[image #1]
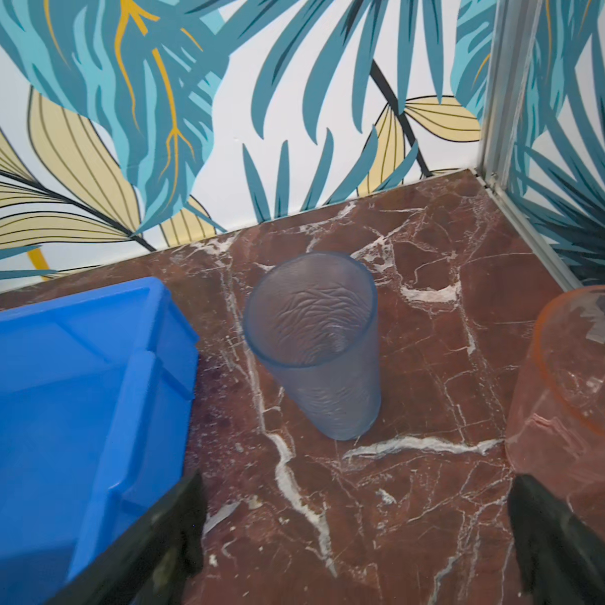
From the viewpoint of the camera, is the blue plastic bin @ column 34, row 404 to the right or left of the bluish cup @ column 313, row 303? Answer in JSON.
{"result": "left"}

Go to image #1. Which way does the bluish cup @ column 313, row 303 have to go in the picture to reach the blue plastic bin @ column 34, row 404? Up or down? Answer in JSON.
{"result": "down"}

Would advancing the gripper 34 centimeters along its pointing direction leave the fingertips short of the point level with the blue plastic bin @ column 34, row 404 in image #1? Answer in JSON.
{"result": false}

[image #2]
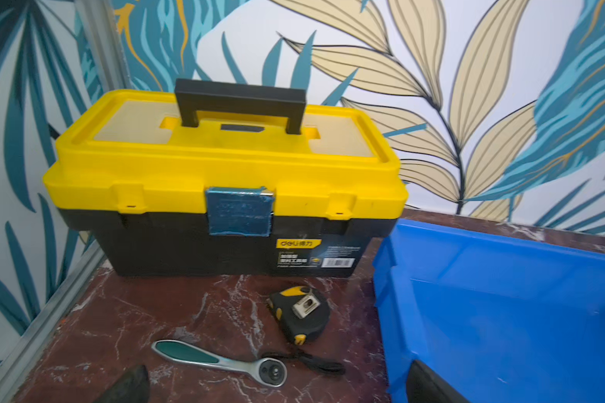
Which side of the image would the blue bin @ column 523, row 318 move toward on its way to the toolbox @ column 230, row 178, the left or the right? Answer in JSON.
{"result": "left"}

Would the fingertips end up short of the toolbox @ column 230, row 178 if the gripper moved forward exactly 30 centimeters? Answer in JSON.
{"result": false}

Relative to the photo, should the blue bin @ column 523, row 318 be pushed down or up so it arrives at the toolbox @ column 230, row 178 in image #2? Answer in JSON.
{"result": "up"}

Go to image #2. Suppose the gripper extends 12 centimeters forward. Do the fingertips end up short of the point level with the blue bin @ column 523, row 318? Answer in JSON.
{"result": true}

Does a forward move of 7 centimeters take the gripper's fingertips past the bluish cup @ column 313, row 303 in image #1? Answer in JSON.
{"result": false}

